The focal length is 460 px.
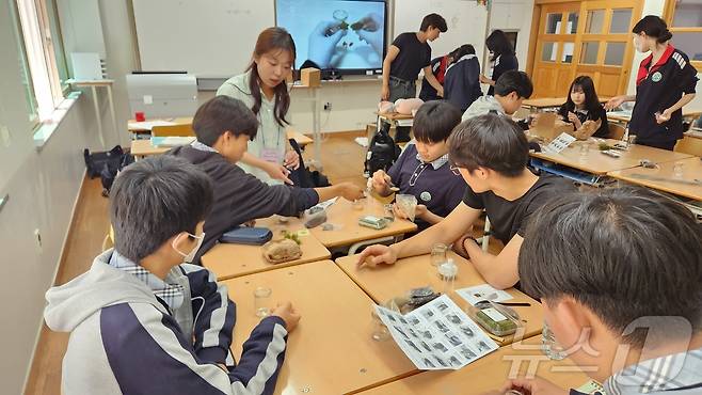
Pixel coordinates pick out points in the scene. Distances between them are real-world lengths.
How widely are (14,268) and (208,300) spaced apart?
141cm

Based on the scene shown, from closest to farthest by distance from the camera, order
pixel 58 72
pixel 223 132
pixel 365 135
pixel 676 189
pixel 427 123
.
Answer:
pixel 223 132 < pixel 427 123 < pixel 676 189 < pixel 58 72 < pixel 365 135

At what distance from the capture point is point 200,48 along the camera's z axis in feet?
20.0

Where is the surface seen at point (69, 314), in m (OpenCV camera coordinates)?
(-0.56, 0.23, 0.91)

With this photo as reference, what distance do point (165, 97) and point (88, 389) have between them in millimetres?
4782

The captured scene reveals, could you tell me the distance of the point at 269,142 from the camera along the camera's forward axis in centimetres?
280

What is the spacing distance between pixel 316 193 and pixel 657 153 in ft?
11.0

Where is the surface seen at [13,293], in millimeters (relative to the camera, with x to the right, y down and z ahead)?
(-1558, 441, 2123)

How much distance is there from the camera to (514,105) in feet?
12.1

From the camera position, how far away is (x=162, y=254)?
42.3 inches

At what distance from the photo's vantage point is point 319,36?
679 cm

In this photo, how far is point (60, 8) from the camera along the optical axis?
538 centimetres

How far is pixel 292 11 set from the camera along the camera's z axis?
21.4ft

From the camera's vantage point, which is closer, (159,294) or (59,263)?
(159,294)

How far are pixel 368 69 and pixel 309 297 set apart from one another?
6.22 metres

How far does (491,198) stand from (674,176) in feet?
7.17

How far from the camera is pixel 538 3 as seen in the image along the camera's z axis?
8617 mm

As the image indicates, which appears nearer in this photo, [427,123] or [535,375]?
[535,375]

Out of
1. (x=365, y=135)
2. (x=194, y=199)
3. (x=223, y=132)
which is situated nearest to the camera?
(x=194, y=199)

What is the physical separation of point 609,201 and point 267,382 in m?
0.86

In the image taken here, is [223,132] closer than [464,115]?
Yes

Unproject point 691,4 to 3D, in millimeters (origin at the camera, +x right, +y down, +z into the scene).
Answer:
(5024, -2838, 6781)

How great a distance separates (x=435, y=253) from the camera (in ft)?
6.00
